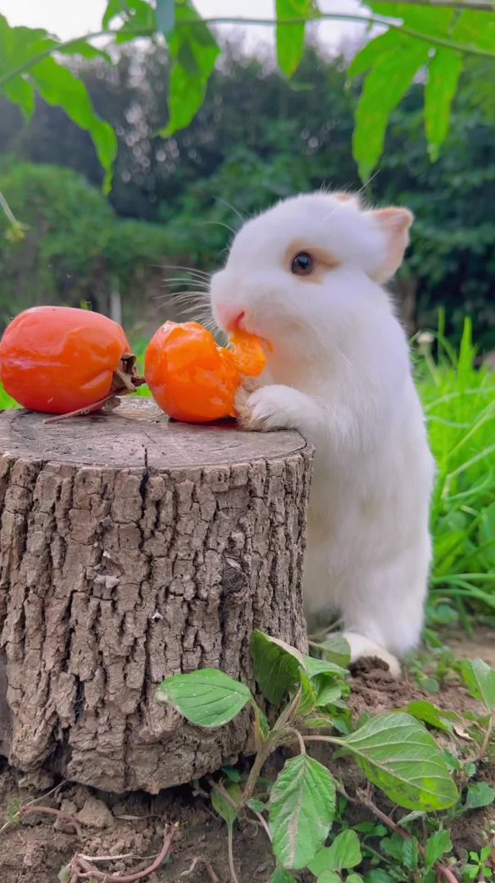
What's the biggest dimension of the rabbit white fur @ (342,408)?
It measures roughly 21.5 centimeters.

Determine the distance from the half-eaten orange persimmon @ (198,371) to the green leaf @ (383,97).
18.0 centimeters or so.

Test: the rabbit white fur @ (342,408) width greater than 20 centimeters? Reply YES or NO.
NO

From where this photo was taken, how far away is the half-eaten orange persimmon @ (198,371)?
Approximately 38.6 centimeters.

The half-eaten orange persimmon @ (198,371) less wide than 8 centimeters? Reply YES or NO.
YES

